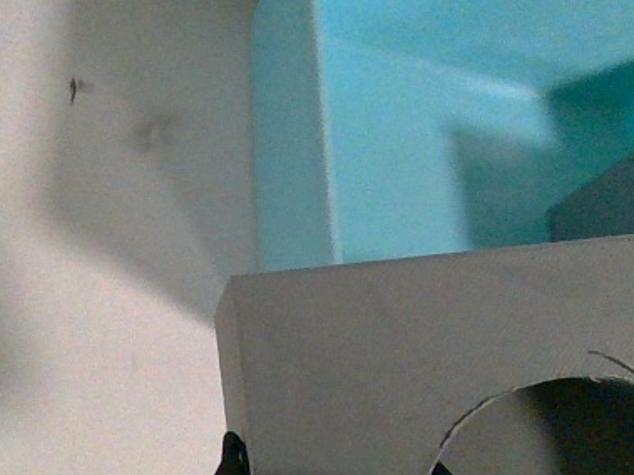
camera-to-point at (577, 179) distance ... 0.473 m
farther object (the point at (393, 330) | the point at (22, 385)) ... The point at (22, 385)
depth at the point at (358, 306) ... 0.089 m
